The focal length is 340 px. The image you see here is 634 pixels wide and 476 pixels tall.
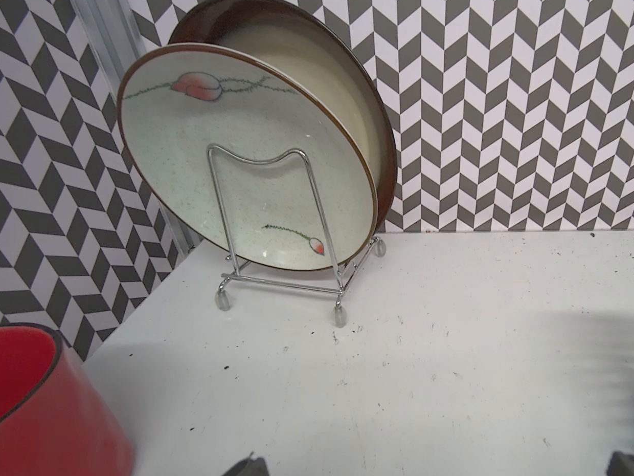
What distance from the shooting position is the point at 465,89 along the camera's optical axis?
38.3 centimetres

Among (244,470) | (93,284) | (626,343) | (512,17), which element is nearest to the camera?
(244,470)

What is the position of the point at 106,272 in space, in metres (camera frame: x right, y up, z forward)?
(-0.207, -0.036, 0.419)

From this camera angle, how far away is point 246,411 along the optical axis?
26.5 centimetres

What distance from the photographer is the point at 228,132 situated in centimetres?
28.1

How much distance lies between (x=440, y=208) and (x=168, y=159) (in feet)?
1.02

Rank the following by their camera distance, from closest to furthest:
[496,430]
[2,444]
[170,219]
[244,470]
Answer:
[244,470]
[2,444]
[496,430]
[170,219]

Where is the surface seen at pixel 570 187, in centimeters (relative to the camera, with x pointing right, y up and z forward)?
(33.2, 6.5, 39.3)

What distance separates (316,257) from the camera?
339 mm

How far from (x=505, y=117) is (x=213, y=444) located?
42.0 cm

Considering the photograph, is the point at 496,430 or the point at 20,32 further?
the point at 20,32

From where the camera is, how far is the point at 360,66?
0.874 ft

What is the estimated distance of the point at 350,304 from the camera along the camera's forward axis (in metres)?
0.34

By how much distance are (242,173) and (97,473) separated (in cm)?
19.9

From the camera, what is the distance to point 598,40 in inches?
12.77

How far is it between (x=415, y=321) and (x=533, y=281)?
14.1cm

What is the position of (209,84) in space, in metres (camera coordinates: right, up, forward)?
(-0.064, 0.092, 0.256)

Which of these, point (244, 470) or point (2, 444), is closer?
point (244, 470)

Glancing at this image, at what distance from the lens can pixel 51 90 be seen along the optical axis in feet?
1.26

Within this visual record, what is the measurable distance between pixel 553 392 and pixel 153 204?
1.580 ft

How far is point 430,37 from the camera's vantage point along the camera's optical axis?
1.216 ft

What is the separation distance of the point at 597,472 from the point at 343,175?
9.78 inches

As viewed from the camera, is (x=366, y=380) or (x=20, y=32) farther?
(x=20, y=32)
